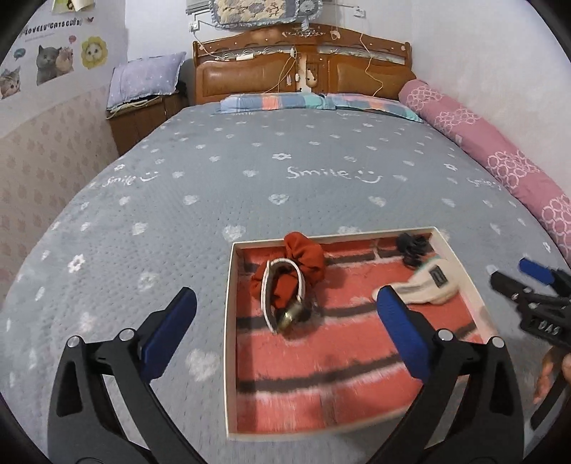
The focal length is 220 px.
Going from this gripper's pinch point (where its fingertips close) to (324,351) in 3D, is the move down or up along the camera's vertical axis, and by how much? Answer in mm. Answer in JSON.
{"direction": "down", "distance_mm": 100}

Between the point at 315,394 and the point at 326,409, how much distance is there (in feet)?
0.067

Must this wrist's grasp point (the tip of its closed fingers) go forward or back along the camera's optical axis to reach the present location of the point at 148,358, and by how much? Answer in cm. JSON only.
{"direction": "back", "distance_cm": 7.3}

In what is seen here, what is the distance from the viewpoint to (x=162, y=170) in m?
0.563

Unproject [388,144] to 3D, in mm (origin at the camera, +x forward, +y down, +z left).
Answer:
(715, -307, -384)

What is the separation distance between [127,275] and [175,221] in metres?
0.141

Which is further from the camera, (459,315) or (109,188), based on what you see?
(109,188)

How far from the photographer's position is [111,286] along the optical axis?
260 mm

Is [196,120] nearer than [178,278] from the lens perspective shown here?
No

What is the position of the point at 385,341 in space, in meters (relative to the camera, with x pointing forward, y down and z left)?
(0.213, 0.133, -0.116)

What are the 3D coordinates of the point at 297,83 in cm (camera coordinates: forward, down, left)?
(137.2, -105.8, -9.2)

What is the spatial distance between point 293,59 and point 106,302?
1750 mm

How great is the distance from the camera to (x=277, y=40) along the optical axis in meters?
1.243

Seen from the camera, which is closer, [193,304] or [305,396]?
[193,304]

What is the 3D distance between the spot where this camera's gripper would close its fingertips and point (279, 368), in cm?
13.2

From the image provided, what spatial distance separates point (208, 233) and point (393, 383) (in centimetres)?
35.0

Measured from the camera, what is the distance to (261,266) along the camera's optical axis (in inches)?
10.87

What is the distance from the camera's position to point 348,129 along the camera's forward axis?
2.758ft

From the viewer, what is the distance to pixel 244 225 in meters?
0.374

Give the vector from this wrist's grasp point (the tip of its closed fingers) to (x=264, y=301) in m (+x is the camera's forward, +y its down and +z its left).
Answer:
(0.094, 0.044, 0.022)

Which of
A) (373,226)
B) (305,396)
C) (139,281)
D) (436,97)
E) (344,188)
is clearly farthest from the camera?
(436,97)

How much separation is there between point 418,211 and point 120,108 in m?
1.940

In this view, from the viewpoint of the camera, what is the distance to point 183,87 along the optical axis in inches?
54.20

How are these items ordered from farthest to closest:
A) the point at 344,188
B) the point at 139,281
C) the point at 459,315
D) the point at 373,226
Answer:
1. the point at 344,188
2. the point at 373,226
3. the point at 139,281
4. the point at 459,315

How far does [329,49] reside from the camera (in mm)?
1279

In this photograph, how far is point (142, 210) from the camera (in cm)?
41.2

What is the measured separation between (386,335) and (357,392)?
0.079 metres
